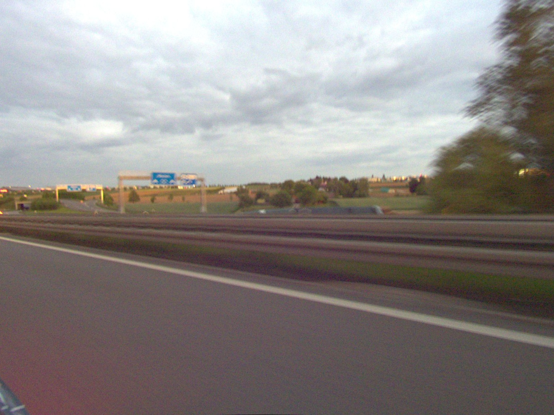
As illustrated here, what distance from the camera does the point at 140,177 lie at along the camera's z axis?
63010mm

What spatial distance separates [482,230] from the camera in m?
5.24

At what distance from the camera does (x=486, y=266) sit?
5.08 metres

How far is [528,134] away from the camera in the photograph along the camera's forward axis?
50.4m

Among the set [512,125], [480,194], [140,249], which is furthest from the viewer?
[512,125]

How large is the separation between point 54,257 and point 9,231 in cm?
1802

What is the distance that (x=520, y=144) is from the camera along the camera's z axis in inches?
1712

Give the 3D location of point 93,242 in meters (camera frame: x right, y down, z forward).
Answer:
(-7.86, 1.47, 14.45)

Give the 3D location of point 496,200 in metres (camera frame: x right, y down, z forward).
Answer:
(28.50, -0.94, 46.31)

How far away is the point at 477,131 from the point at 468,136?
1.64 meters

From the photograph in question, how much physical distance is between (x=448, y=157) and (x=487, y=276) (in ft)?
152

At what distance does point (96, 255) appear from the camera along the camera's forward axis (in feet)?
37.2

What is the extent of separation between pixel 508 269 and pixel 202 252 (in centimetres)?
766

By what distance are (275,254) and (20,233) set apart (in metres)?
21.4

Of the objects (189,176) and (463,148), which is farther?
(189,176)

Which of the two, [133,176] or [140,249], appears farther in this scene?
[133,176]

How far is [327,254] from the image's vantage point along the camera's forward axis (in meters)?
6.72

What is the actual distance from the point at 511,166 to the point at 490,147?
3491 millimetres

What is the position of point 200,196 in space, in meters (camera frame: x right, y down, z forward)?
(-16.27, -2.26, 73.04)

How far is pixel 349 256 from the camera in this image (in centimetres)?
640

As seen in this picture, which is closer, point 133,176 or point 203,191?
point 133,176

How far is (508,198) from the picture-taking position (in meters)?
49.3

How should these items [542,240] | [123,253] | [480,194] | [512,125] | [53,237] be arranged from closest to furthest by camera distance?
1. [542,240]
2. [123,253]
3. [53,237]
4. [480,194]
5. [512,125]
